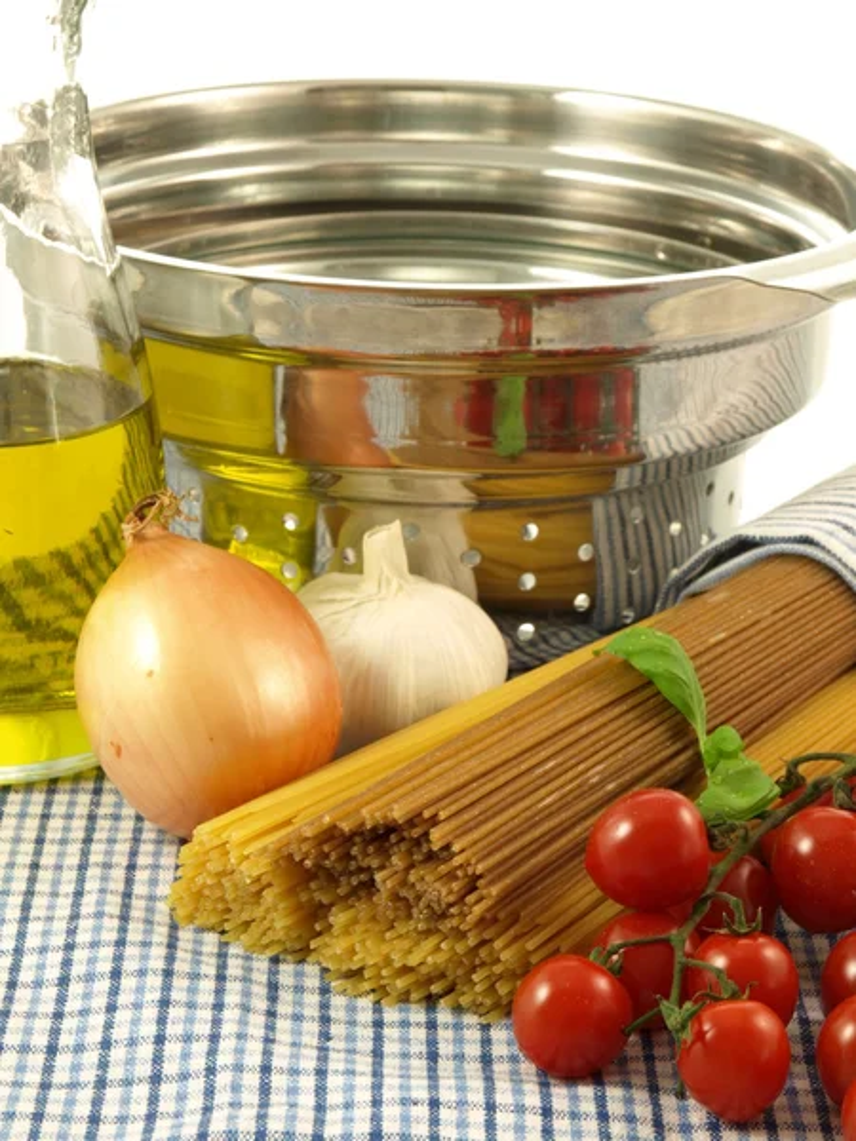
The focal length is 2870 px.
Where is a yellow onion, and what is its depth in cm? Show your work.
Location: (200, 676)
Endpoints: (139, 504), (242, 801)
Apparent size = √((242 - 139)² + (801 - 504)²) = 314 px
Actual size ≈ 8.3 cm
Depth = focal length × actual size / apparent size = 2870 × 8.3 / 314 = 75.9 cm
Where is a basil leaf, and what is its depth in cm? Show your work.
Location: (664, 670)
Endpoints: (626, 630), (706, 731)
Apparent size = √((706 - 626)² + (731 - 630)²) = 129 px
Actual size ≈ 3.5 cm
Depth = focal length × actual size / apparent size = 2870 × 3.5 / 129 = 77.9 cm
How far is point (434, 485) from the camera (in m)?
0.83
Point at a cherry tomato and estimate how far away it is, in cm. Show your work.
Location: (735, 1058)
Endpoints: (727, 1121), (742, 999)
Apparent size = √((742 - 727)² + (1121 - 999)²) = 123 px
Actual size ≈ 2.8 cm
Depth = focal length × actual size / apparent size = 2870 × 2.8 / 123 = 65.3 cm
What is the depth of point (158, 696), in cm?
75.3
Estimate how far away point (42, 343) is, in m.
0.80
